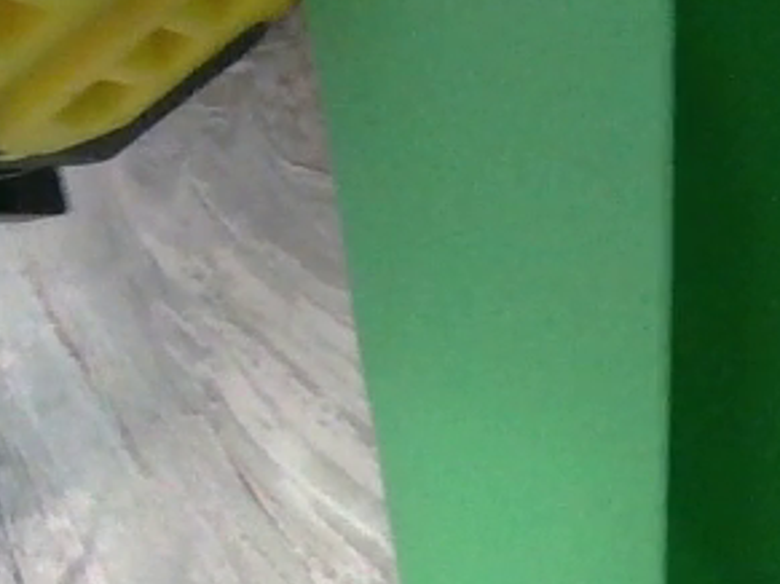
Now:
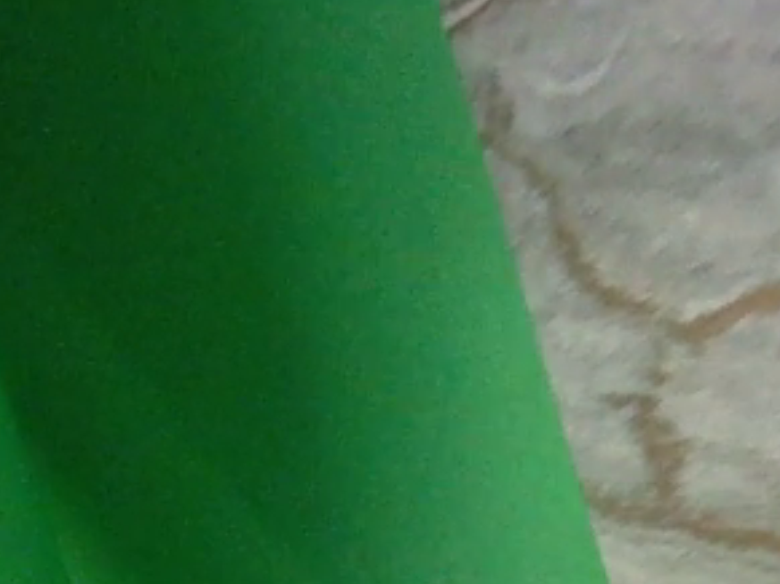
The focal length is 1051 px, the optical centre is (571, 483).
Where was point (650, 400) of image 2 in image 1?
out of view
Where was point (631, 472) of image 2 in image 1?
out of view
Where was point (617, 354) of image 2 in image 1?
out of view
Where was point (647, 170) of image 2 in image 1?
out of view
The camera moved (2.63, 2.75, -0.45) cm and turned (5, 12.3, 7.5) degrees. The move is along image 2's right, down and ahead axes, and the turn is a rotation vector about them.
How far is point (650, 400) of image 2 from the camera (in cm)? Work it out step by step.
Same point in image 1: out of view, so can't triangulate
Estimated depth ≈ 7.5 cm
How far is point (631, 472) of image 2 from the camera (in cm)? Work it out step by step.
Same point in image 1: out of view, so can't triangulate
Estimated depth ≈ 7.8 cm
